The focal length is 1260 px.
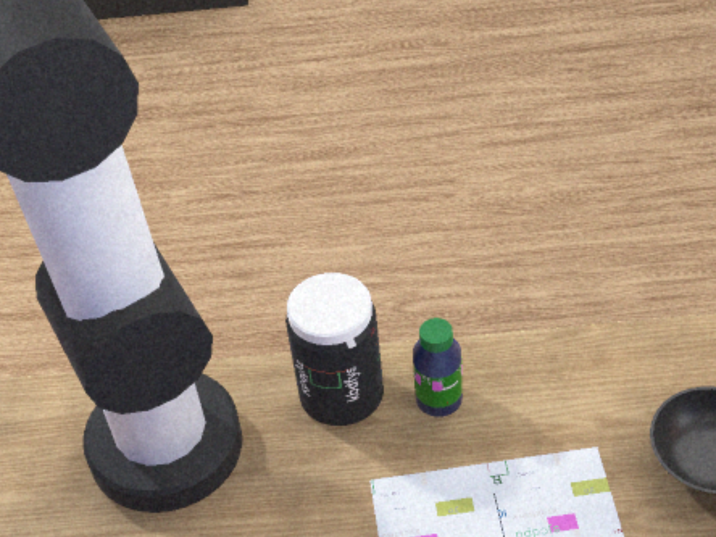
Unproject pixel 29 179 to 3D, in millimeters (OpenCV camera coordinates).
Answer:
(-216, -58, 830)

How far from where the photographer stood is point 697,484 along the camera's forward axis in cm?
110.2

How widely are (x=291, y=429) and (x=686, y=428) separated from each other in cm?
36.6

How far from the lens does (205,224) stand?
8.657ft

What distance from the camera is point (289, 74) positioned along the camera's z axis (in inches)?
116.38

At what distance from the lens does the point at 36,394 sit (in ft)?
4.061

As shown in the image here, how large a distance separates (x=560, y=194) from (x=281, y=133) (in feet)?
2.109

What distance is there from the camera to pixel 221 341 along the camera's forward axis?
7.940 feet

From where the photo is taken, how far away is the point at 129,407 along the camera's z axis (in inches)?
40.33

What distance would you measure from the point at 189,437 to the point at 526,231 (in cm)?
153.1

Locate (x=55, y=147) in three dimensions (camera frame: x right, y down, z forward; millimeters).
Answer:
(-197, -79, 824)

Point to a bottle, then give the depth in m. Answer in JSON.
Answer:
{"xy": [437, 368], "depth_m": 1.130}

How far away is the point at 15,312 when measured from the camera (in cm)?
251.2

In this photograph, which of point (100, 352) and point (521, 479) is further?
point (521, 479)

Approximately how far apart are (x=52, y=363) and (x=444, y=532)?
1.475 metres

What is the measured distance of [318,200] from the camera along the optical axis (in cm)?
266.2

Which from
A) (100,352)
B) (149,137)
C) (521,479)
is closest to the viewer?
(100,352)
